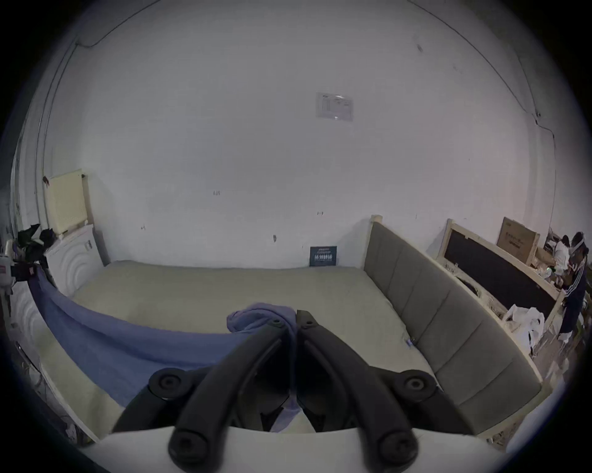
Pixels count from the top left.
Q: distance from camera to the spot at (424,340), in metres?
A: Approximately 0.450 m.
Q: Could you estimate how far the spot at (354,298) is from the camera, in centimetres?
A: 79.3 cm or so.
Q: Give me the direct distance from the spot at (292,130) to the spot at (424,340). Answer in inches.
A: Approximately 44.7 in.
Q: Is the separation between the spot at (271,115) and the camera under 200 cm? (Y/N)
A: Y
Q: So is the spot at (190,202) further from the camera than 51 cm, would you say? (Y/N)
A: Y
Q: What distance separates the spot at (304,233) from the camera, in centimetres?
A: Somewhere near 105.6 cm.
